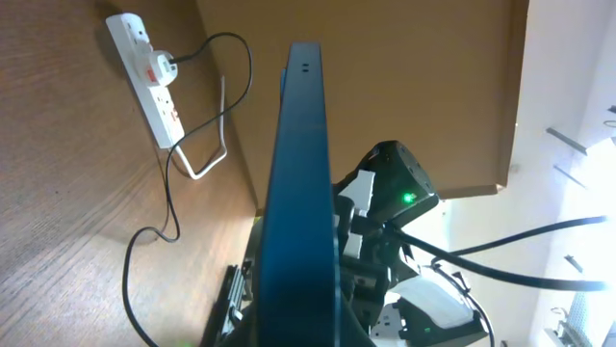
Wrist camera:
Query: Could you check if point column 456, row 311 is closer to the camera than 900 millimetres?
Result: yes
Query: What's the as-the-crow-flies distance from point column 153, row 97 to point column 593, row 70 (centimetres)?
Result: 287.3 centimetres
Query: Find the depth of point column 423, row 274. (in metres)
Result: 0.357 metres
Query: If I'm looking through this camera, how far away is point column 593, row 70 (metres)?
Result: 2.176 metres
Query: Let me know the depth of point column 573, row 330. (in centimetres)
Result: 284.8 centimetres
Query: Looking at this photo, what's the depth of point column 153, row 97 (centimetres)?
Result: 48.6 centimetres
